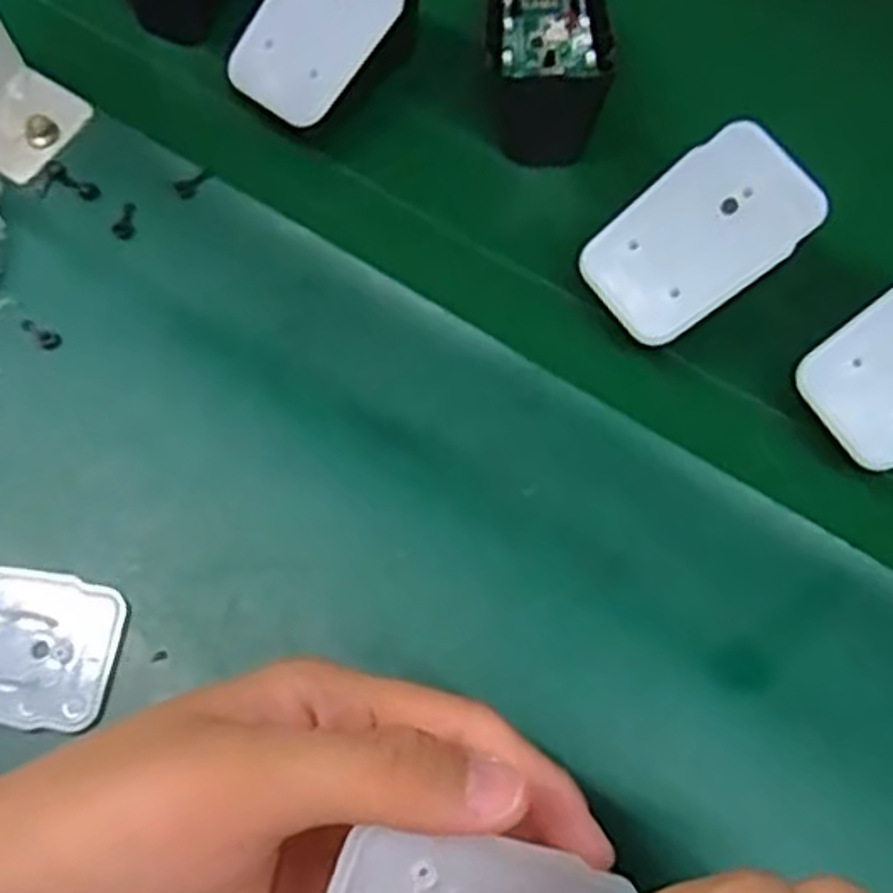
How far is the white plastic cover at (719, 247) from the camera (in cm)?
30.8
